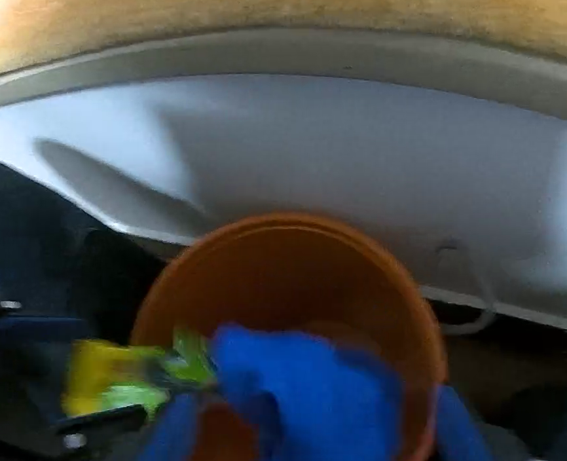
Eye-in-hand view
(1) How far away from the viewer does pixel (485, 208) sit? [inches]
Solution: 9.0
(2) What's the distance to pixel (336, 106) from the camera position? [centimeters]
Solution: 18.7
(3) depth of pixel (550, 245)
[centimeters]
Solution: 23.4
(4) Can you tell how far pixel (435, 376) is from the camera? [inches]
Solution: 9.3
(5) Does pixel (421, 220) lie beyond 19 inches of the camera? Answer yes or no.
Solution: no
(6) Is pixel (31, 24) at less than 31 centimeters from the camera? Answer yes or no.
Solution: yes
